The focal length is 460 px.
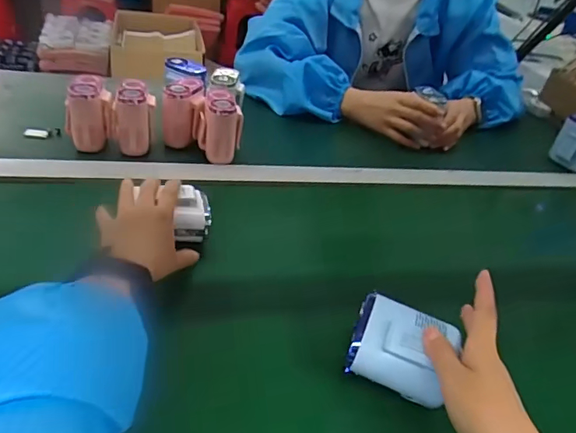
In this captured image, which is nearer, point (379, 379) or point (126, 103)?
point (379, 379)

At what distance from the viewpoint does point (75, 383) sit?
0.249 m

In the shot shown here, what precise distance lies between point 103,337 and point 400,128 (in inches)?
24.62

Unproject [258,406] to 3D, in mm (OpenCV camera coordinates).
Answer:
(-23, 147, 356)

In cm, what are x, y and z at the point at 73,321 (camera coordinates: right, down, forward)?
(-12.5, 6.1, 26.9)

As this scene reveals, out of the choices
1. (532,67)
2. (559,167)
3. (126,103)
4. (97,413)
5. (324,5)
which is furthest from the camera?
(532,67)

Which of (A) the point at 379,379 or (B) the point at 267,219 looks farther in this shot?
(B) the point at 267,219

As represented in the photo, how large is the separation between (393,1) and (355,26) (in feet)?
0.330

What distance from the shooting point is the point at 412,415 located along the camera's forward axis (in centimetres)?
34.2

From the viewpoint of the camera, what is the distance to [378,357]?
36.0 centimetres

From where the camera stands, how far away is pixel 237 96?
70.0cm

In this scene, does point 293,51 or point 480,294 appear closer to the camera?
point 480,294

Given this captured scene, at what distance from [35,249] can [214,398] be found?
313 millimetres

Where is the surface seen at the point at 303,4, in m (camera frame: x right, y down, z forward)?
(0.031, -0.408, 0.886)

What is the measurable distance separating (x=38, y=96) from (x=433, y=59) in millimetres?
807

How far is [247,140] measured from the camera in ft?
2.950

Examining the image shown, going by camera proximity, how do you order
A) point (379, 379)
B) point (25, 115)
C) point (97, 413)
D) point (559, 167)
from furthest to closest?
point (559, 167) → point (25, 115) → point (379, 379) → point (97, 413)

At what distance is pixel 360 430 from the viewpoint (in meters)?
0.341

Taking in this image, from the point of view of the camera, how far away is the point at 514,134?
0.908 m

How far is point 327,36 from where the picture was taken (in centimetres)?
94.4

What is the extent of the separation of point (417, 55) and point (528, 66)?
0.797m

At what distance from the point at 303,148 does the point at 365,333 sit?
0.560 metres

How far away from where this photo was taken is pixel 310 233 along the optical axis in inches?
44.21
